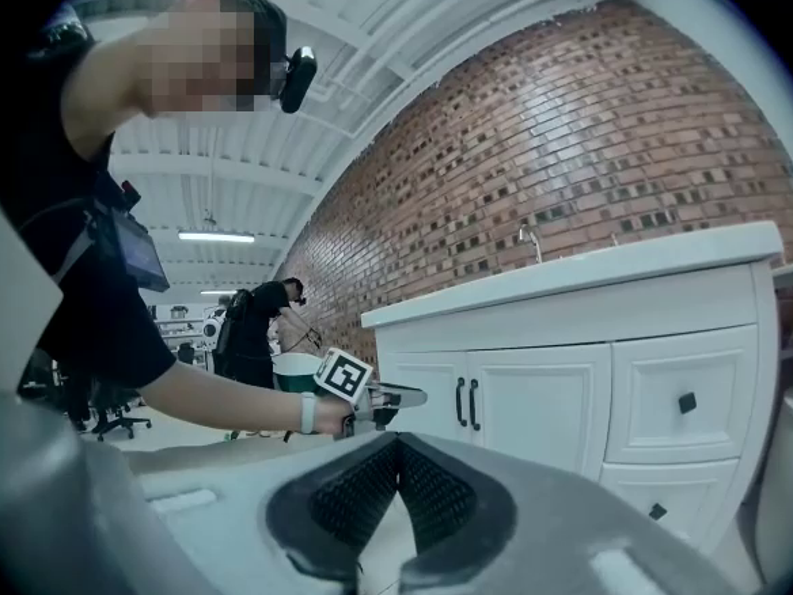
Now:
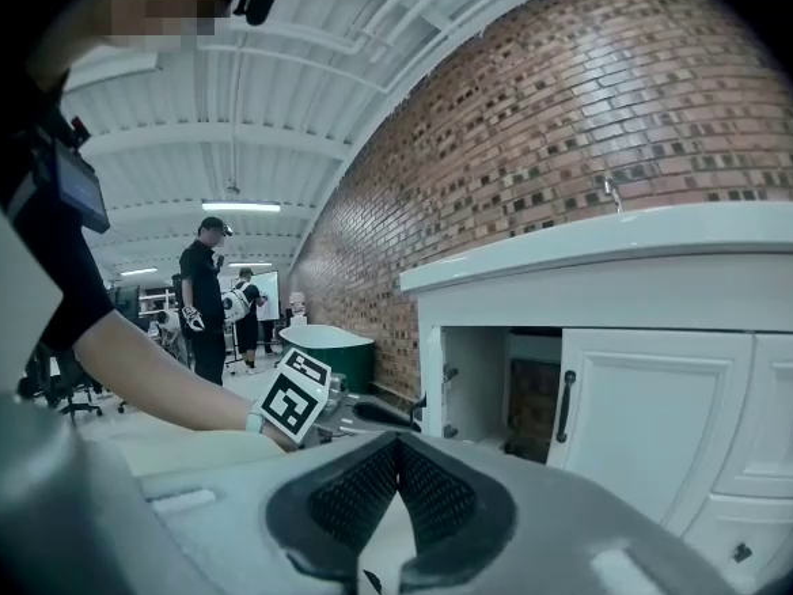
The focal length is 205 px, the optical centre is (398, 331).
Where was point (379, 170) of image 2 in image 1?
[347, 210]
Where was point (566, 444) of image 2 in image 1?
[481, 432]
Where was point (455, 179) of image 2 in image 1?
[410, 224]
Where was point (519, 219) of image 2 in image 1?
[460, 259]
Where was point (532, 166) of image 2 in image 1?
[471, 213]
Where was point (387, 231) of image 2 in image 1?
[355, 267]
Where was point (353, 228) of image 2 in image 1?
[324, 262]
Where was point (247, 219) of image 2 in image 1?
[221, 248]
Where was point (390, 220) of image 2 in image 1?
[357, 257]
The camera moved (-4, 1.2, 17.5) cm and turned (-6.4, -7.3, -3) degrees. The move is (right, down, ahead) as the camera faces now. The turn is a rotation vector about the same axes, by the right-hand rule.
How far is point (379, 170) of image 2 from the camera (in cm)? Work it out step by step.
In image 1: (347, 210)
Lens distortion: too large to triangulate
Estimated depth ≈ 148.2 cm
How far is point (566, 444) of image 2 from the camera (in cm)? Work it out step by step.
In image 1: (481, 432)
Lens distortion: too large to triangulate
Estimated depth ≈ 26.1 cm
